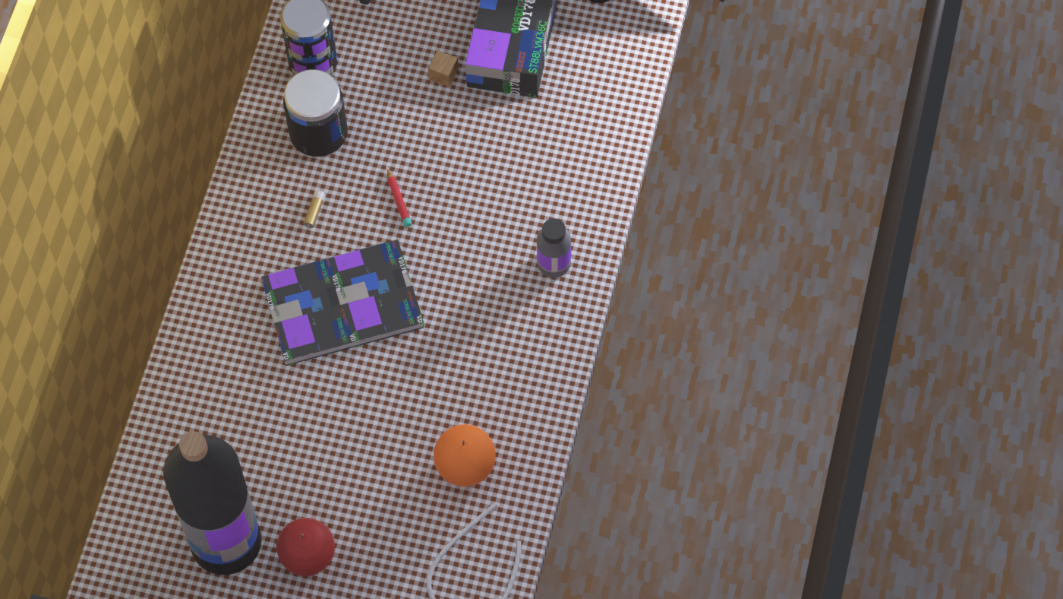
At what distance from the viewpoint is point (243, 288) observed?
10.540ft

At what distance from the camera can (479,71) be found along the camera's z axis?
329.9 centimetres

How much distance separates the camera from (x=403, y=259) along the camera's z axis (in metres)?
3.210

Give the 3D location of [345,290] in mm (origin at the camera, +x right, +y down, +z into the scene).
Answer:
(-238, -11, 3192)

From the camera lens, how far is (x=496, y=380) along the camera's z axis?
3.152 metres

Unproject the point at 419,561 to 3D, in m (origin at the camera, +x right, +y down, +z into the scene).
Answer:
(-0.137, 0.321, 3.047)

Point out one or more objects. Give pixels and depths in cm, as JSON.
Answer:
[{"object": "pen", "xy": [399, 199], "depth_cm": 325.5}]

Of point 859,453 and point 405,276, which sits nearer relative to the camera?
point 859,453

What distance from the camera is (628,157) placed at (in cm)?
329.2

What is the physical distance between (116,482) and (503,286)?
55.1 cm

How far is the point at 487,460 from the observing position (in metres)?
3.046

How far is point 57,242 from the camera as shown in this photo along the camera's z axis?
314.1cm

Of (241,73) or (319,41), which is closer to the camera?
(319,41)

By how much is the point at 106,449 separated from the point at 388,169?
0.645 meters

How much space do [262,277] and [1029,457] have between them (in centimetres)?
138.7

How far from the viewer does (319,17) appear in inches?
127.88

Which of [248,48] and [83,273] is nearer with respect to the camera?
[83,273]

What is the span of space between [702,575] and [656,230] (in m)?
0.606
